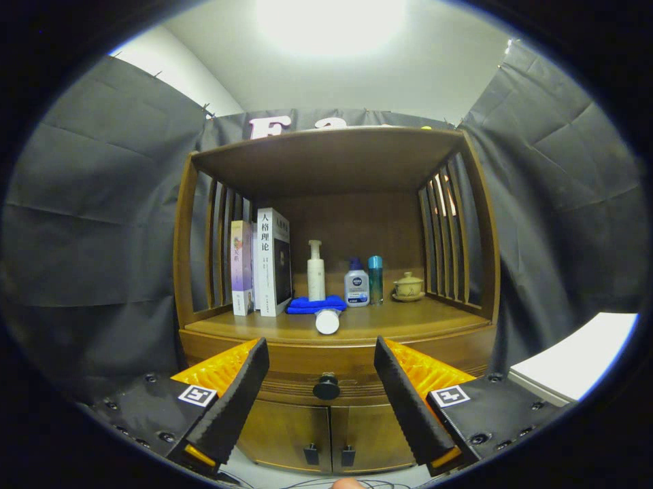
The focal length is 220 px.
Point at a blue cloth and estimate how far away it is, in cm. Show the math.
Position in the image: (316, 304)
Edge pixels: (287, 307), (346, 303)
Apparent size = sqrt((346 - 287)**2 + (307 - 303)**2) = 59 px
Real size ~ 13.4 cm
Distance = focal length * real size / apparent size = 220 * 13.4 / 59 = 50.0 cm
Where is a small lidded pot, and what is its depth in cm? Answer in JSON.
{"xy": [408, 286], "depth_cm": 53.1}
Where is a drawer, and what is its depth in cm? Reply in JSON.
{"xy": [322, 363], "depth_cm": 28.7}
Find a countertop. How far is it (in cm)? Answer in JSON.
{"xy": [417, 323], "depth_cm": 34.9}
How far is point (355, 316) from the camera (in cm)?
43.8
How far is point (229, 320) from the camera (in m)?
0.402
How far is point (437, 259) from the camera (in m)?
0.519
